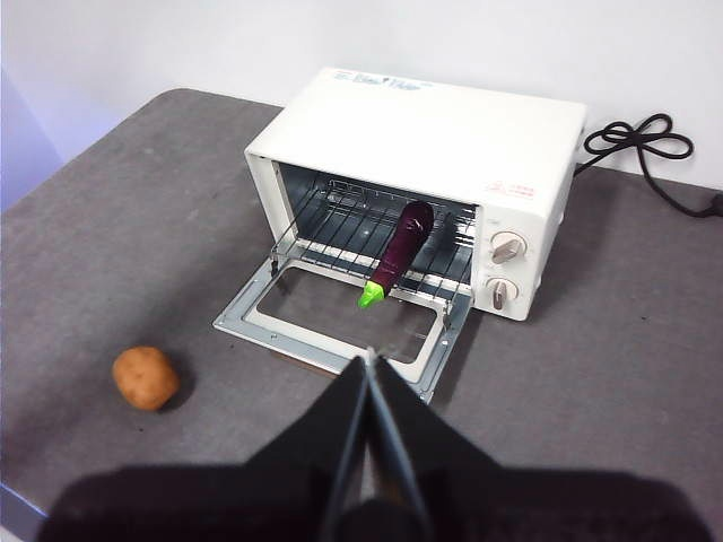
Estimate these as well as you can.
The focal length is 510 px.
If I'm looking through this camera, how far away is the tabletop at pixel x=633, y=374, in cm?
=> 59.5 cm.
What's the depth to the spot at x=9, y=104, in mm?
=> 1420 mm.
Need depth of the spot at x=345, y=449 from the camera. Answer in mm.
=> 86 mm.
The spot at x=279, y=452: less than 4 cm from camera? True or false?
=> False.
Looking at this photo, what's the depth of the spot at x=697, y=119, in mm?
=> 723 mm.
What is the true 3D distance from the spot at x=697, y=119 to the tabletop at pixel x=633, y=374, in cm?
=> 39.2 cm.
